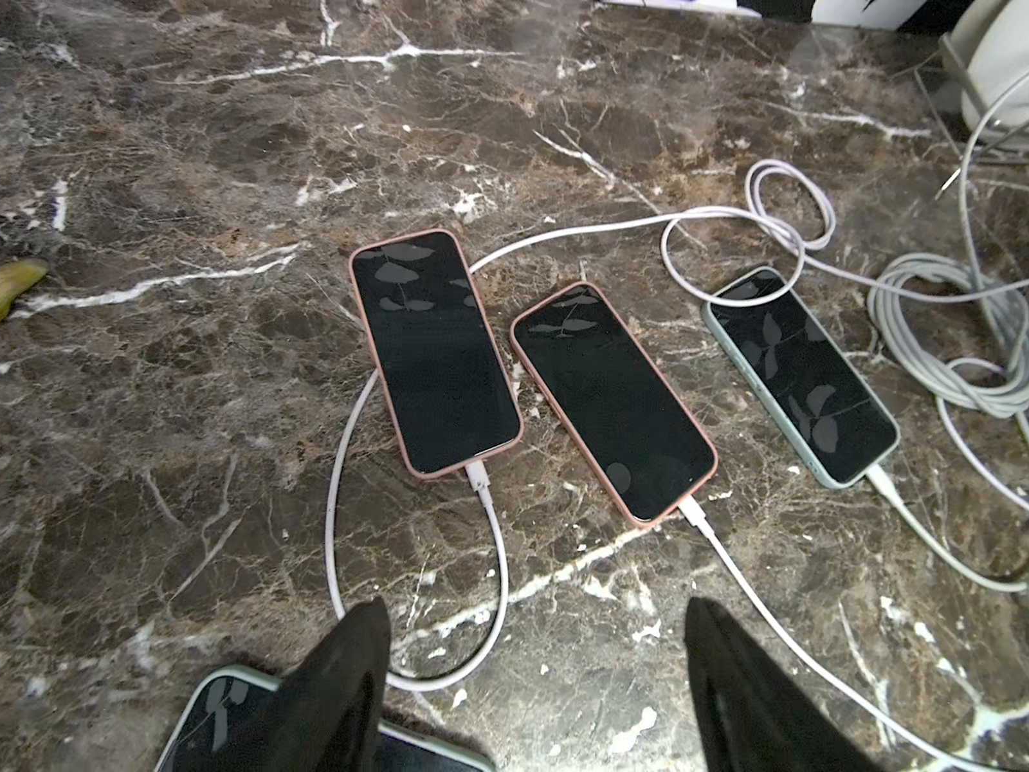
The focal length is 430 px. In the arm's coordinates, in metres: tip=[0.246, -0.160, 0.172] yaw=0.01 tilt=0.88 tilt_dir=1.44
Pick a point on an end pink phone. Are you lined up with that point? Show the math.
End pink phone: at (437, 354)
Spot straight below the gripper: (488, 589)
Error right in the image ≈ -0.037 m
Error up in the image ≈ 0.126 m
Image right, in the arm's axes = (cos(yaw), sin(yaw)) = (cos(0.01), sin(0.01)) = (1.000, 0.010)
Image up, in the arm's axes = (-sin(yaw), cos(yaw)) = (-0.010, 1.000)
Move = error right × image right + error up × image up = -0.037 × (1.000, 0.010) + 0.126 × (-0.010, 1.000) = (-0.038, 0.126) m
Goal = tip + move = (0.246, -0.160) + (-0.038, 0.126) = (0.208, -0.034) m
Distance to move = √((-0.038)² + 0.126²) = 0.132 m
Lined up (within 0.02 m)? 0.132 ≥ 0.02, so no
